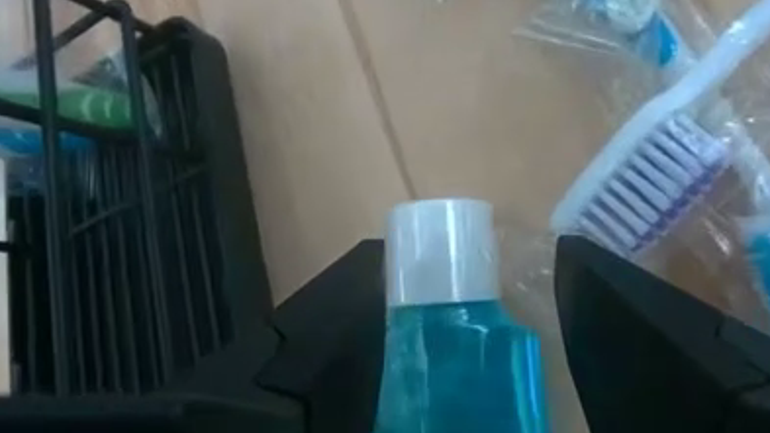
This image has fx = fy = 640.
To point right at the white cap near (x=443, y=255), I need to shift 0.6 cm to the left and 0.2 cm up.
Judging by eye, the white cap near (x=443, y=255) is 10.7 cm from the camera.
